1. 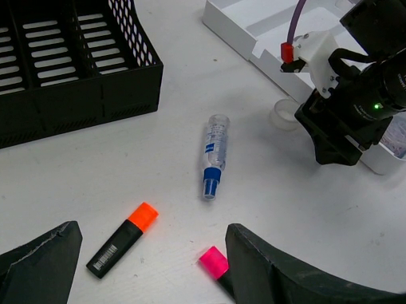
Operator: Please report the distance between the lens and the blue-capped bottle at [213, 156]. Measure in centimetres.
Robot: About 41.9 centimeters.
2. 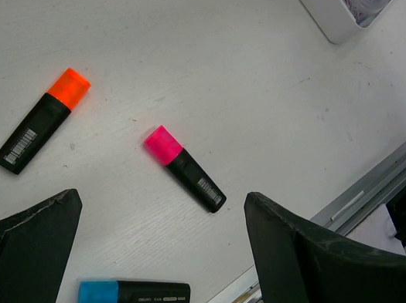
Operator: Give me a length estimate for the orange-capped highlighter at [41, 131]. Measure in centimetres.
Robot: About 10.4 centimeters.
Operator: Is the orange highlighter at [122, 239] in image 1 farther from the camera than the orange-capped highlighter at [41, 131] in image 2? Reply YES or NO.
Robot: YES.
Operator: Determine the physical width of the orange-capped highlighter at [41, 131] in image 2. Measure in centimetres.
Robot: About 2.7 centimeters.
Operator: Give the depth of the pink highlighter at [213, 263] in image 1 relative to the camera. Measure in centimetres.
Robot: About 36.5 centimeters.
